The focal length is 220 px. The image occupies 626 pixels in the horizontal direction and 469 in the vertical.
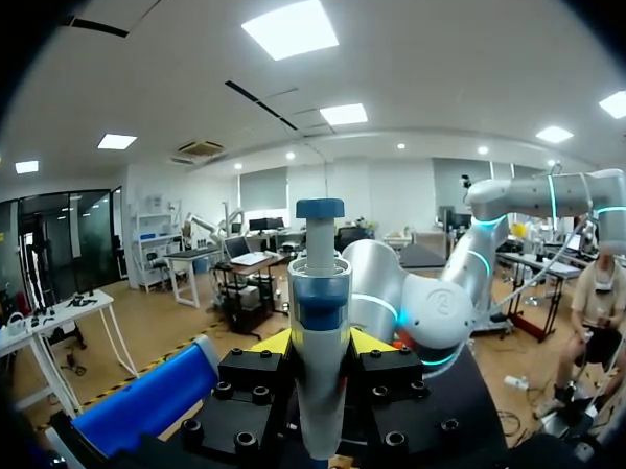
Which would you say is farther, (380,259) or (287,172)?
(287,172)

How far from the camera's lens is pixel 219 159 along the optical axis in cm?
432.3

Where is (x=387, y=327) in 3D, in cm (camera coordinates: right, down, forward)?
(9.0, 11.2, 24.1)

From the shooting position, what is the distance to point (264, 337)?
2017mm

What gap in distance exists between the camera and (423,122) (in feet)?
9.499

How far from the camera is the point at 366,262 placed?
11.88 inches

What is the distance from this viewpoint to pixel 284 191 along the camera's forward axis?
19.262ft

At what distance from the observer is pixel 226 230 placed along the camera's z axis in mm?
3096

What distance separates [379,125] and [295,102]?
1557 millimetres

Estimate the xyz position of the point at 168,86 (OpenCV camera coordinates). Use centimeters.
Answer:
(-145.1, -152.0, 149.5)

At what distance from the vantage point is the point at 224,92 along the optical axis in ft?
6.370

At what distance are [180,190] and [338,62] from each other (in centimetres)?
448.6

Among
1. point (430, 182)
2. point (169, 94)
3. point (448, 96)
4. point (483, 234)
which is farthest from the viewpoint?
point (430, 182)

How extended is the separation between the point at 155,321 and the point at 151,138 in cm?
271.2

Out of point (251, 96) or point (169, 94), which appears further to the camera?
point (251, 96)

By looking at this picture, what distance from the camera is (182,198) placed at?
15.043 ft

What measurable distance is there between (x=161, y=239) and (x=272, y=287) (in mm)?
3010

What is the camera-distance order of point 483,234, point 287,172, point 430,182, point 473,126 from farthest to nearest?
point 287,172 > point 430,182 > point 473,126 > point 483,234

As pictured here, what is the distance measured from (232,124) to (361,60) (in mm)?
2114

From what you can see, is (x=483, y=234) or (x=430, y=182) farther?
(x=430, y=182)

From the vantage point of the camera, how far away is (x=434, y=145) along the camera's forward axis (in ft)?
12.175

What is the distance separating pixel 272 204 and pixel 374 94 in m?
4.315

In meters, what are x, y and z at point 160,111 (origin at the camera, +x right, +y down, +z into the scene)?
(-1.849, -1.527, 1.903)
